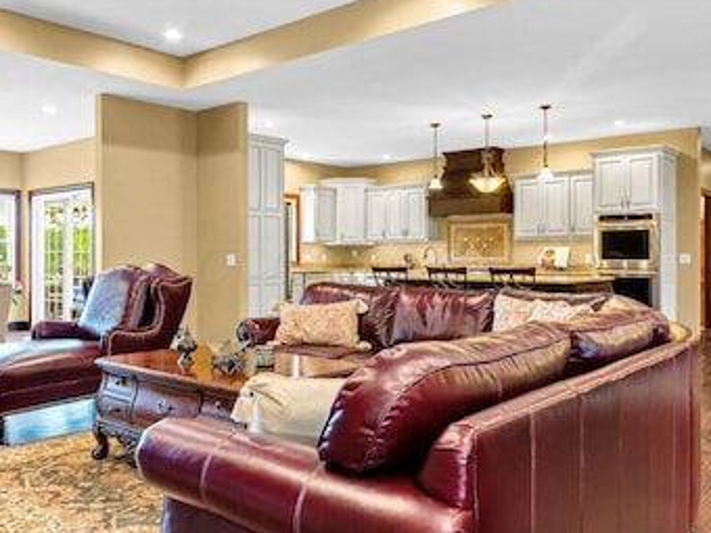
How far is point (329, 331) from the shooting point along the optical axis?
449 centimetres

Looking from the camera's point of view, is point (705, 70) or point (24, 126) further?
point (24, 126)

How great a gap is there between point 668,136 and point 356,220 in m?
4.60

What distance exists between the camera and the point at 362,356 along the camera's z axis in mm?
4175

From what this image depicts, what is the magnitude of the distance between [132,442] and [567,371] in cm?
238

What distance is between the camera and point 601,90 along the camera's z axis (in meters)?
6.27

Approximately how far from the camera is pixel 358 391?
1.41 meters

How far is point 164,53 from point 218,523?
5140mm

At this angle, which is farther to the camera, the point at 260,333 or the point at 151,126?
the point at 151,126

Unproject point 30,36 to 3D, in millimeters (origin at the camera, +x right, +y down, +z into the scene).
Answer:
(-2503, -1767, 4975)

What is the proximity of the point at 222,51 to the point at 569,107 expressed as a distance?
361 cm

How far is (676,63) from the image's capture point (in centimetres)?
544

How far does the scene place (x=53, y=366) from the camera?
403 centimetres

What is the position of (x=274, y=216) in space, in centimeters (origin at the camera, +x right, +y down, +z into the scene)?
(-91, -56, 737)

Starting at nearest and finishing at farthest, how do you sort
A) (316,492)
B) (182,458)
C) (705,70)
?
(316,492)
(182,458)
(705,70)

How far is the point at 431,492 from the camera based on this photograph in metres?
1.26

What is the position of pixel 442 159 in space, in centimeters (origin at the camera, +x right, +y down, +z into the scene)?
(130, -162, 1008)

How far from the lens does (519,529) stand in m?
1.38

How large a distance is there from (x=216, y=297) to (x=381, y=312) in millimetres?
2748

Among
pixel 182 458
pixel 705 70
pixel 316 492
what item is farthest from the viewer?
pixel 705 70

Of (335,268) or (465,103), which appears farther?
(335,268)

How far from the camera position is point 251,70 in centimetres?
547

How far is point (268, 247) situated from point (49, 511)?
4660 millimetres
